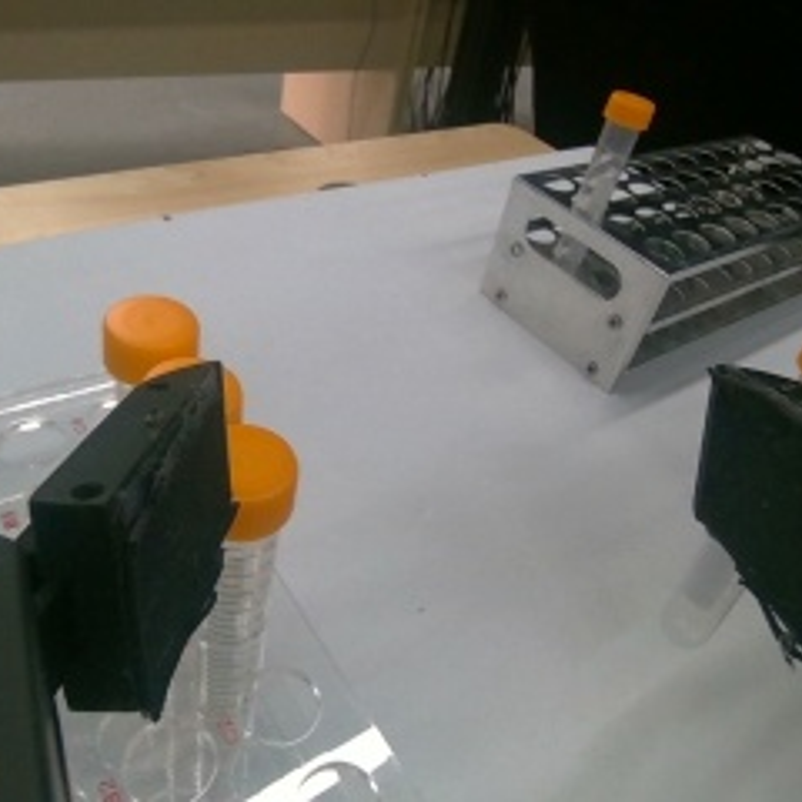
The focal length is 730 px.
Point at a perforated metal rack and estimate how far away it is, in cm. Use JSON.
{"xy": [733, 225], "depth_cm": 37.8}
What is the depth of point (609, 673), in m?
0.253
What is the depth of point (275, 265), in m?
0.409
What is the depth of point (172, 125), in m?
2.120
